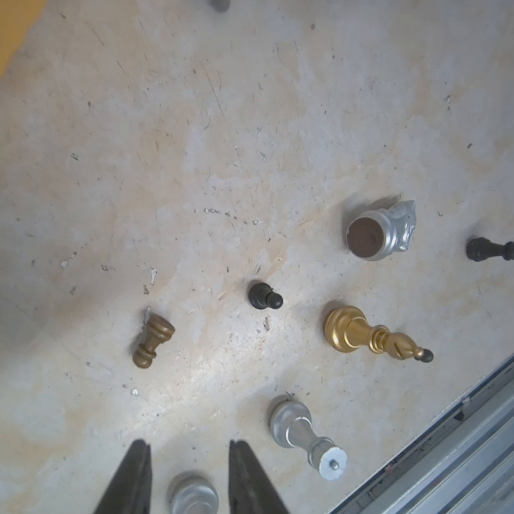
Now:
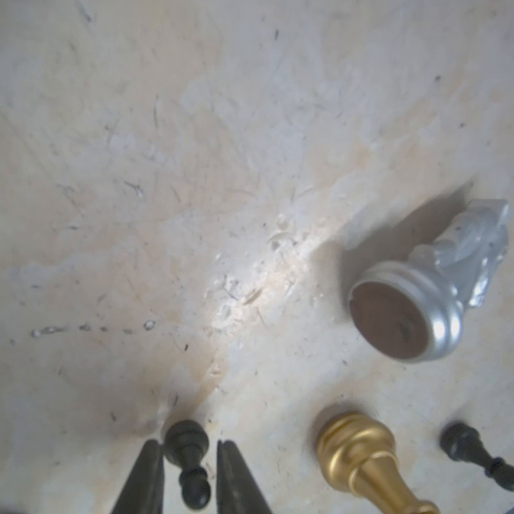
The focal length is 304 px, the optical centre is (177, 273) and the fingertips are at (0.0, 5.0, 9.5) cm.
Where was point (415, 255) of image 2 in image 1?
[379, 210]
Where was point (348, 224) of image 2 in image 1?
[347, 198]
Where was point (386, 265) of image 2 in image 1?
[367, 212]
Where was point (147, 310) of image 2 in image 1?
[256, 214]
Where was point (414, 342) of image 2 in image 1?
[377, 242]
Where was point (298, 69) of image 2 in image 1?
[331, 126]
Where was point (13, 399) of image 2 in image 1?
[185, 243]
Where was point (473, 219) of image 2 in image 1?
[401, 205]
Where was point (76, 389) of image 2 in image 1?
[215, 247]
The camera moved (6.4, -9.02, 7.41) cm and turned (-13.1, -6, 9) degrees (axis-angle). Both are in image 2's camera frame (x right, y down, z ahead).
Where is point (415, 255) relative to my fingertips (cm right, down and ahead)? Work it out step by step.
Match in image 1: (379, 210)
Lens distortion: small
With the camera's turn undone = (379, 210) rotated by (13.1, 6, -9) degrees = (431, 83)
Shift in y = 83 - 255 = -172 px
Pixels from centre = 83 - 273 = -190 px
Depth = (focal length * move down - pixels from centre * move ahead) / shift = (304 * (-9.02) - (-190) * 7.41) / (-172) = (-2742.08 - (-1407.9)) / (-172) = -1334.18 / (-172) = 7.8 cm
Right of the camera = (x - centre x) * depth / focal length = (415 - 177) * 7.8 / 304 = 6.1 cm
Down from the camera = (y - centre y) * depth / focal length = (255 - 273) * 7.8 / 304 = -0.5 cm
Offset = (right, down, depth) - fingertips = (6.1, -0.5, 7.8) - (0.0, 5.0, 9.5) = (6.1, -5.5, -1.7) cm
Would the fingertips close on that exact spot? no
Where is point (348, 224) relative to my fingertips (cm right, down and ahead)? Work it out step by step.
Match in image 1: (347, 198)
Lens distortion: small
With the camera's turn undone = (347, 198) rotated by (13.1, 6, -9) degrees = (390, 75)
Shift in y = 75 - 224 = -149 px
Pixels from centre = 75 - 273 = -198 px
Depth = (focal length * move down - pixels from centre * move ahead) / shift = (304 * (-9.02) - (-198) * 7.41) / (-149) = (-2742.08 - (-1467.18)) / (-149) = -1274.9 / (-149) = 8.6 cm
Right of the camera = (x - centre x) * depth / focal length = (348 - 177) * 8.6 / 304 = 4.8 cm
Down from the camera = (y - centre y) * depth / focal length = (224 - 273) * 8.6 / 304 = -1.4 cm
Offset = (right, down, depth) - fingertips = (4.8, -1.4, 8.6) - (0.0, 5.0, 9.5) = (4.8, -6.4, -0.9) cm
Would the fingertips close on that exact spot? no
